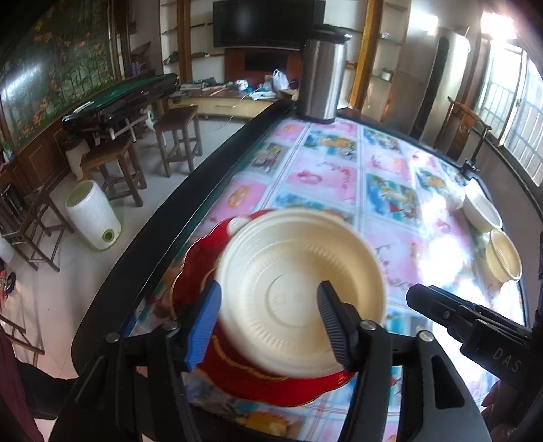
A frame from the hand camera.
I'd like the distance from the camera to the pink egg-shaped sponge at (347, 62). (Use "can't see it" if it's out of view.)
can't see it
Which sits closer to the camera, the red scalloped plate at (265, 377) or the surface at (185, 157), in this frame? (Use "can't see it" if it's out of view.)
The red scalloped plate at (265, 377)
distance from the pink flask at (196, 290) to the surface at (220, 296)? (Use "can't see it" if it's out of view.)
can't see it
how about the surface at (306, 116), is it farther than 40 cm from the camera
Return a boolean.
True
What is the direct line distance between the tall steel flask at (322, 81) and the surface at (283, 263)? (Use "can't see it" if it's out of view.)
Approx. 52.8 cm
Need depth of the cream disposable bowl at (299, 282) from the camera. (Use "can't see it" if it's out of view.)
Approx. 18.0 cm
